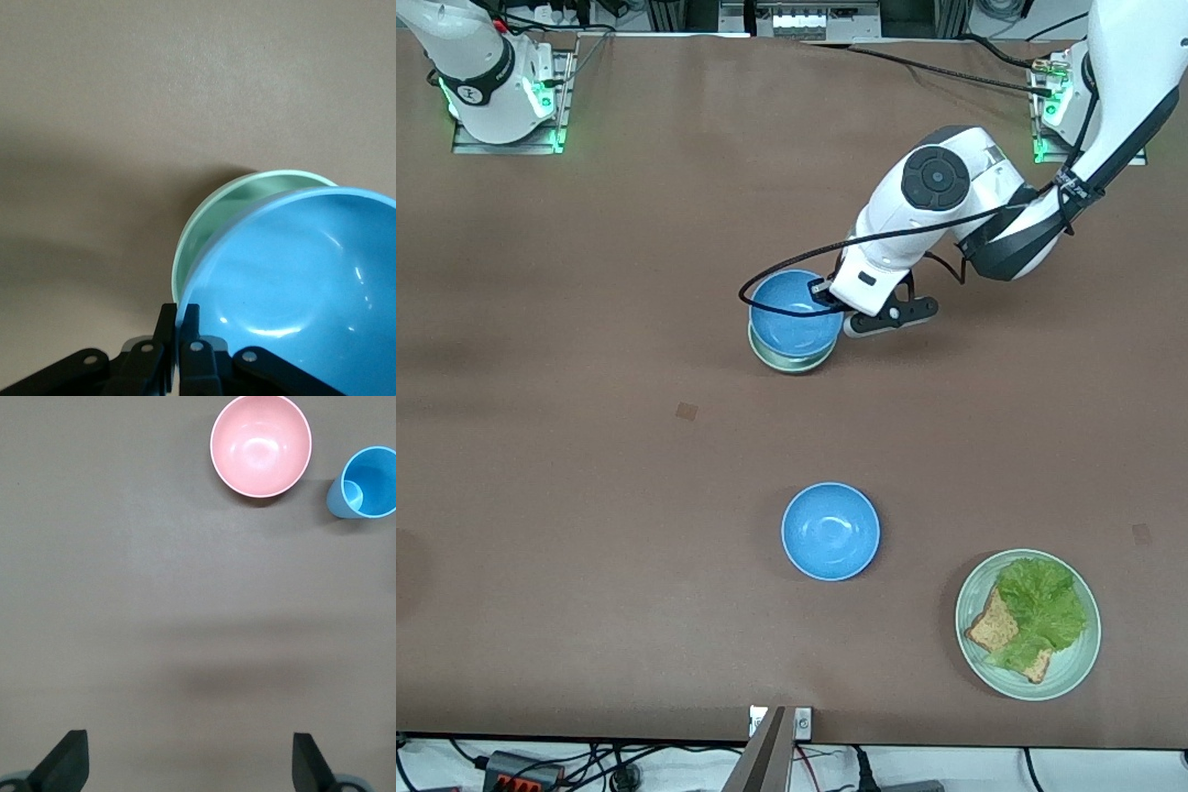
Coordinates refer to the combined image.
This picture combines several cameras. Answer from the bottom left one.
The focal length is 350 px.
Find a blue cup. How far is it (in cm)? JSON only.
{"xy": [372, 482], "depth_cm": 48.5}
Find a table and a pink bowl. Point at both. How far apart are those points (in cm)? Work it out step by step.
Table: at (188, 748), depth ≈ 57.4 cm
Pink bowl: at (261, 445), depth ≈ 50.0 cm
Gap across the image ≈ 47.8 cm
Depth gap = 57.4 − 50.0 = 7.4 cm
Straight-line distance = √(gap across the image² + depth gap²) = √(47.8² + 7.4²) = 48.4 cm
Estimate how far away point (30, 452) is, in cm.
52.0
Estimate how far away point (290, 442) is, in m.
0.484
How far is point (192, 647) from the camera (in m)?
0.553
